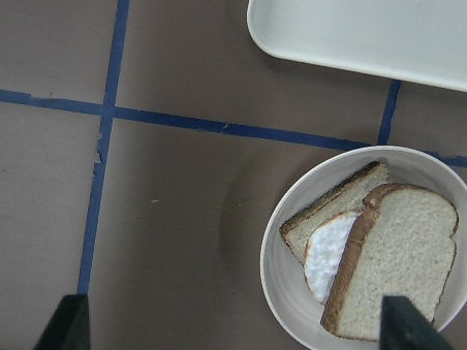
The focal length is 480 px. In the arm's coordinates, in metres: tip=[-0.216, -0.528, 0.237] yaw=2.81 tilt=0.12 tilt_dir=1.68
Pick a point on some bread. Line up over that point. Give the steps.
Bread: at (399, 252)
Going straight down, the gripper lands at: (193, 141)
Error right in the image ≈ 0.162 m
Error up in the image ≈ -0.084 m
Image right, in the arm's axes = (cos(yaw), sin(yaw)) = (cos(2.81), sin(2.81)) = (-0.946, 0.326)
Image up, in the arm's axes = (-sin(yaw), cos(yaw)) = (-0.326, -0.946)
Move = error right * image right + error up * image up = 0.162 * (-0.946, 0.326) + (-0.084) * (-0.326, -0.946) = (-0.126, 0.132) m
New position = tip + move = (-0.216, -0.528) + (-0.126, 0.132) = (-0.342, -0.396) m
Distance to move = sqrt((-0.126)^2 + 0.132^2) = 0.182 m
Already lined up (within 0.02 m)? 0.182 >= 0.02, so no
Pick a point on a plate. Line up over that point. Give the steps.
Plate: at (298, 313)
Going straight down, the gripper lands at: (193, 141)
Error right in the image ≈ 0.089 m
Error up in the image ≈ -0.151 m
Image right, in the arm's axes = (cos(yaw), sin(yaw)) = (cos(2.81), sin(2.81)) = (-0.946, 0.326)
Image up, in the arm's axes = (-sin(yaw), cos(yaw)) = (-0.326, -0.946)
Move = error right * image right + error up * image up = 0.089 * (-0.946, 0.326) + (-0.151) * (-0.326, -0.946) = (-0.035, 0.172) m
New position = tip + move = (-0.216, -0.528) + (-0.035, 0.172) = (-0.251, -0.356) m
Distance to move = sqrt((-0.035)^2 + 0.172^2) = 0.176 m
Already lined up (within 0.02 m)? 0.176 >= 0.02, so no
